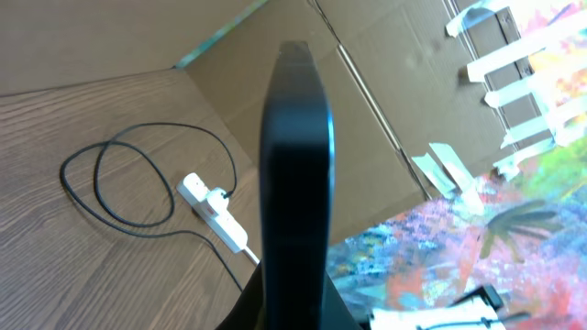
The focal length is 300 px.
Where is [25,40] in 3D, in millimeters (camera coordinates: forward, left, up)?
(355, 323, 150)

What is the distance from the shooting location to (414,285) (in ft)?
3.880

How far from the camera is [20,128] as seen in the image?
0.416m

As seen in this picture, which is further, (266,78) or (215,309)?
(266,78)

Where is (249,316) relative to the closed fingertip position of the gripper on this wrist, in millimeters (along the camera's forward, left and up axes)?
(-35, 8, 3)

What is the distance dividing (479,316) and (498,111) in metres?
0.749

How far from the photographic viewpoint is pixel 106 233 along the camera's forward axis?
0.445 m

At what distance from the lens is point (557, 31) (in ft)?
2.646

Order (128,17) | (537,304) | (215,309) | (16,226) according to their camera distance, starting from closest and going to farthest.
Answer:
1. (16,226)
2. (128,17)
3. (215,309)
4. (537,304)

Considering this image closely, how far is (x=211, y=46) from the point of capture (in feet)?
2.975

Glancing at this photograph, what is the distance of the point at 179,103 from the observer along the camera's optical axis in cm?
81.3

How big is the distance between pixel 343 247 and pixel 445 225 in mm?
376

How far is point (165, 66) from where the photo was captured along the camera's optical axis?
0.823 meters

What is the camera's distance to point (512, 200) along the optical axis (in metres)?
1.011

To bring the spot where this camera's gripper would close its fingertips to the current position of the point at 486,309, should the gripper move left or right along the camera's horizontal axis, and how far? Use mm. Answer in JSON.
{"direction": "right", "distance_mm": 247}

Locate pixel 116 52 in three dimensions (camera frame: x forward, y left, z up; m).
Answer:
(0.547, 0.329, 0.209)

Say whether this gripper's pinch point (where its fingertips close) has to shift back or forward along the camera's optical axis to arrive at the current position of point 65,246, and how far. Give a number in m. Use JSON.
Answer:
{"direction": "forward", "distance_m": 0.292}

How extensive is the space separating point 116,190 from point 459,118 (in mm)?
929

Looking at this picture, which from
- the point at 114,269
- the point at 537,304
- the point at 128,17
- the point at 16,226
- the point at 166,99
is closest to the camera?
the point at 16,226

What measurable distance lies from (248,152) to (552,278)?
1.225 metres

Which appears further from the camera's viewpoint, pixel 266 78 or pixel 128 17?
pixel 266 78

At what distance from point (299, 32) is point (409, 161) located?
536mm

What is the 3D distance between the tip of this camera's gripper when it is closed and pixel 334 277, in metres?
1.200

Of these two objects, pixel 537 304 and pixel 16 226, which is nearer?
pixel 16 226

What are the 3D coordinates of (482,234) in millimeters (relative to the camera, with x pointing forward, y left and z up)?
(1071, -682, -249)

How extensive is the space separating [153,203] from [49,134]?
0.632 ft

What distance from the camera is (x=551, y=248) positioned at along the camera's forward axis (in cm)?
106.3
